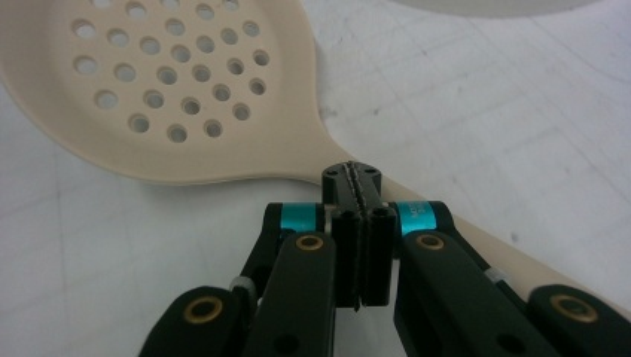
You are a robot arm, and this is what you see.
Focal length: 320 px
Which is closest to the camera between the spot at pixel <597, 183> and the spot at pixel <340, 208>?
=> spot at pixel <340, 208>
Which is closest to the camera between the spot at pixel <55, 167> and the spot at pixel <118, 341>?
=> spot at pixel <118, 341>
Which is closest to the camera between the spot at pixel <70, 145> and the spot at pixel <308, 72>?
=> spot at pixel <70, 145>
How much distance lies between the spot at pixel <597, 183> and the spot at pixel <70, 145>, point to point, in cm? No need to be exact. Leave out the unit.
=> 17
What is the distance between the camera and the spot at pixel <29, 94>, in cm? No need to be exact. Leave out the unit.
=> 9
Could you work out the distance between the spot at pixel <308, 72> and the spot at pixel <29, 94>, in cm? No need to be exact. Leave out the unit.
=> 9
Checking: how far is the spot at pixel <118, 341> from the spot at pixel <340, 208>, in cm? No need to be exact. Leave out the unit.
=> 9
